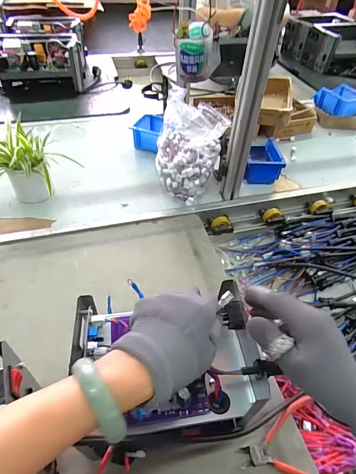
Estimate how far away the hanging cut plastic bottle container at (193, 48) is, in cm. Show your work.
Edges: (193, 21), (193, 82)
Physical size ≈ 10.2 cm
Size in the image = 82 - 21 = 61 px
Focal length ≈ 310 px
Depth = focal length · physical size / size in the image = 310 · 10.2 / 61 = 51.8 cm
